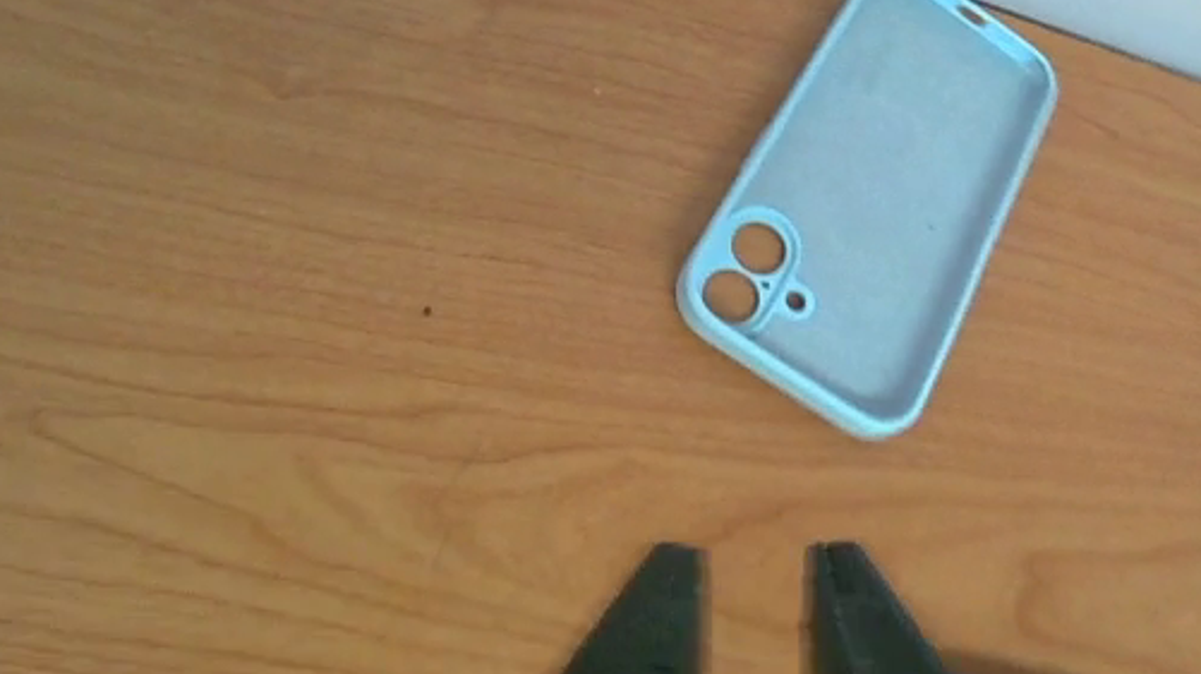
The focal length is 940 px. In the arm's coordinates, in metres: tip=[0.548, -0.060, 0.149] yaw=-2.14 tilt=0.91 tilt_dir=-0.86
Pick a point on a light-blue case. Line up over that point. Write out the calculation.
Light-blue case: at (885, 171)
Where the gripper would land: (549, 643)
Offset right in the picture ≈ 0.090 m
Offset up in the picture ≈ 0.135 m
Picture right, in the arm's axes = (cos(yaw), sin(yaw)) = (cos(-2.14), sin(-2.14)) = (-0.539, -0.842)
Picture up, in the arm's axes = (-sin(yaw), cos(yaw)) = (0.842, -0.539)
Move = offset right × picture right + offset up × picture up = 0.090 × (-0.539, -0.842) + 0.135 × (0.842, -0.539) = (0.065, -0.149) m
Goal = tip + move = (0.548, -0.060) + (0.065, -0.149) = (0.613, -0.209) m
Distance to move = √(0.065² + (-0.149)²) = 0.163 m
Already lined up (within 0.02 m)? 0.163 ≥ 0.02, so no
